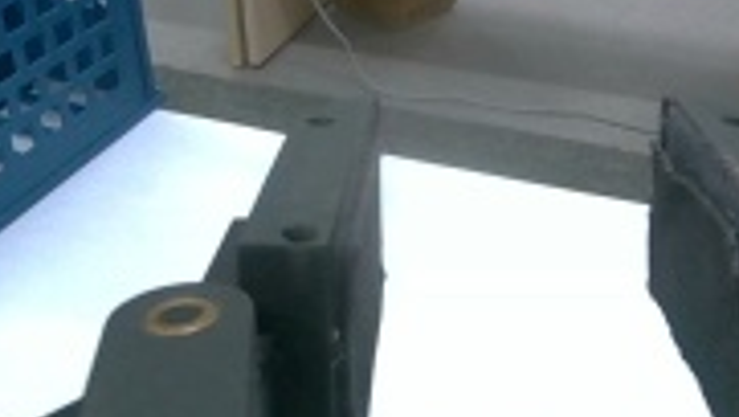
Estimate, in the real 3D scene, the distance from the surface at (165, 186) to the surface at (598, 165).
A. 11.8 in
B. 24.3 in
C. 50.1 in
C

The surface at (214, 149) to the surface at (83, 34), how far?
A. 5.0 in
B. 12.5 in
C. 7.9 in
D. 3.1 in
D

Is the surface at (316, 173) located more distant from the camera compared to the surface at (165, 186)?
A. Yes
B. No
B

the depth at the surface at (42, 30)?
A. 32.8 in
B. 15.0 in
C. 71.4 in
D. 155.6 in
B

